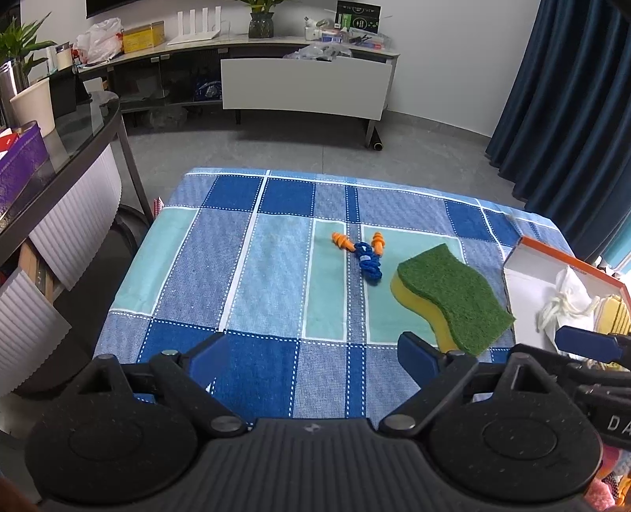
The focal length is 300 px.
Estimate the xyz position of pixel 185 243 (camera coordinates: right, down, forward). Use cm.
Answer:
(-12.8, -2.5, 27.0)

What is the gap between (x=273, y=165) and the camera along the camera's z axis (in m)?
1.072

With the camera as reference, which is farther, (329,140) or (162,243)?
(329,140)

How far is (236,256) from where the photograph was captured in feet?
0.879

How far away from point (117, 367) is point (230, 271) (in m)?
0.182

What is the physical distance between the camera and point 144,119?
1216mm

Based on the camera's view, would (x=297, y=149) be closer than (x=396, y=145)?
Yes

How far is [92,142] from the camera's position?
306 millimetres

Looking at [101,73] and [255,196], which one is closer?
[255,196]

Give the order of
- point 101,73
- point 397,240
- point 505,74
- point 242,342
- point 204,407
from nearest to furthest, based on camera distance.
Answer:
point 204,407 → point 242,342 → point 397,240 → point 101,73 → point 505,74

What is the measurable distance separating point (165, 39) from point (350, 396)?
1.688m

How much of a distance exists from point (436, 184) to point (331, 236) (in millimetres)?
1020

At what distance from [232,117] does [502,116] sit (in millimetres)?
1435

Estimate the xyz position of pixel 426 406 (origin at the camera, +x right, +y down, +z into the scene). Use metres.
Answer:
(0.028, 0.035, 0.067)

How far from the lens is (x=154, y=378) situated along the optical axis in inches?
3.25

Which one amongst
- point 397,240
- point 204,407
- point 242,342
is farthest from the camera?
point 397,240

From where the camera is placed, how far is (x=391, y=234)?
0.308m

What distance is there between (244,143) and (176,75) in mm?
482

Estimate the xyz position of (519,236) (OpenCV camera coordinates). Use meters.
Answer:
(0.282, -0.046, 0.336)

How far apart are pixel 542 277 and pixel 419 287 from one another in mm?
196

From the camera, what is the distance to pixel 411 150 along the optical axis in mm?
1290

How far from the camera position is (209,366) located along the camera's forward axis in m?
0.113

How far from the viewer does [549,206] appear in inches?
37.13
